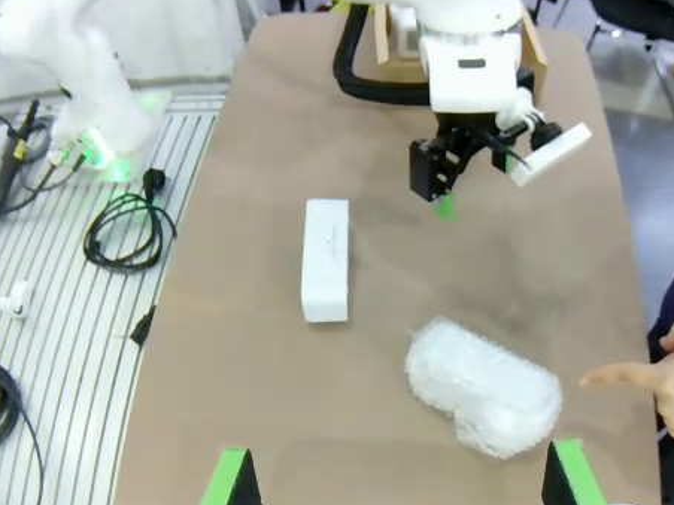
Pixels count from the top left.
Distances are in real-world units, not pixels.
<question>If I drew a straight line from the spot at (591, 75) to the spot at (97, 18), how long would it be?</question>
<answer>186.2 cm.</answer>
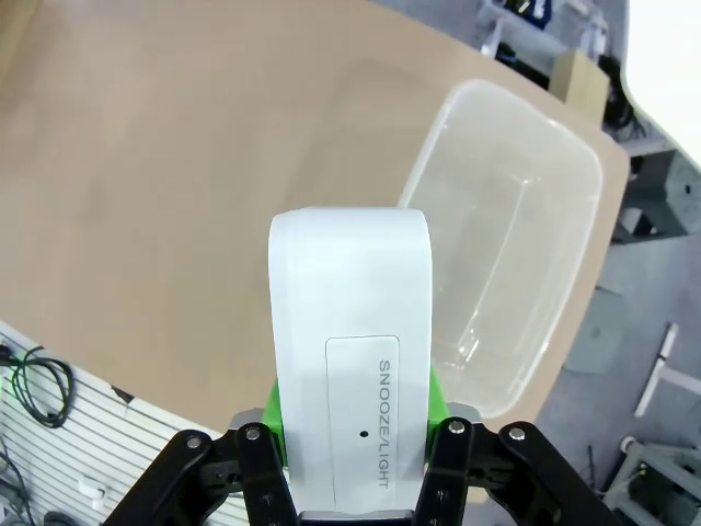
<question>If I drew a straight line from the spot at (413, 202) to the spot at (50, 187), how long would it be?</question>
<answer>47.6 cm.</answer>
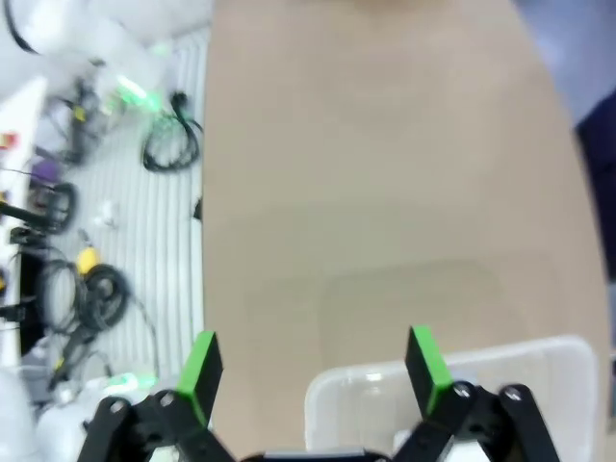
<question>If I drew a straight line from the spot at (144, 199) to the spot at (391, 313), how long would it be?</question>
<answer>58.7 cm.</answer>
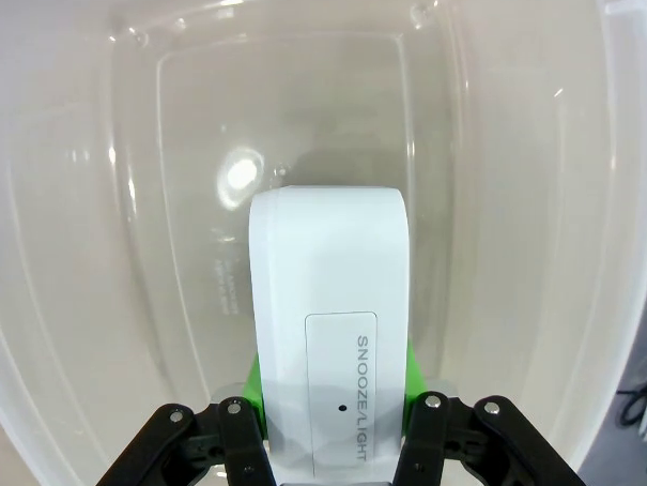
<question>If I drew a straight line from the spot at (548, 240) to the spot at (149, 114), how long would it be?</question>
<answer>21.0 cm.</answer>
